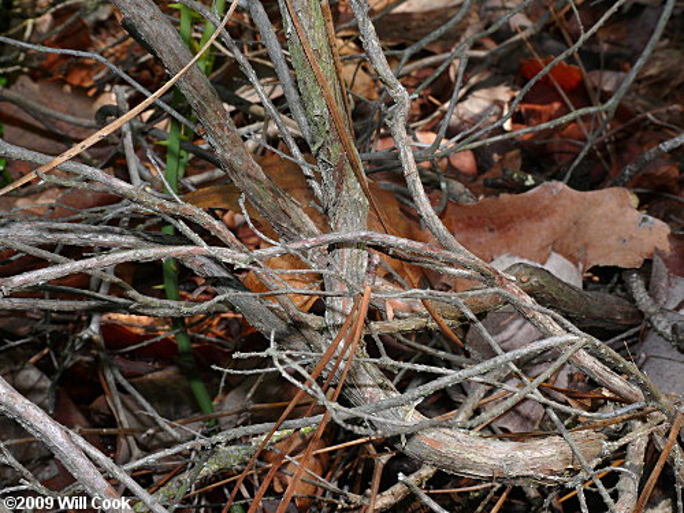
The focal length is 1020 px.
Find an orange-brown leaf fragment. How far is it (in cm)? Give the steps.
Pixel: (558, 226)
Opposite edges: (443, 218), (668, 231)
Apparent span = sqrt((668 - 443)^2 + (231 - 218)^2) = 225 px
Physical span: about 8.6 cm
Depth = focal length * physical span / apparent span = 1020 * 8.6 / 225 = 39.0 cm
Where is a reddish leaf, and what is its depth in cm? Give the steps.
Pixel: (557, 73)
Opposite edges: (520, 64), (580, 80)
Apparent span = sqrt((580 - 520)^2 + (80 - 64)^2) = 62 px
Physical span: about 2.9 cm
Depth = focal length * physical span / apparent span = 1020 * 2.9 / 62 = 47.7 cm
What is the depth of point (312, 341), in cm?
33.4
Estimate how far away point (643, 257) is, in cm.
38.7
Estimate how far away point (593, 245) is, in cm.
38.9
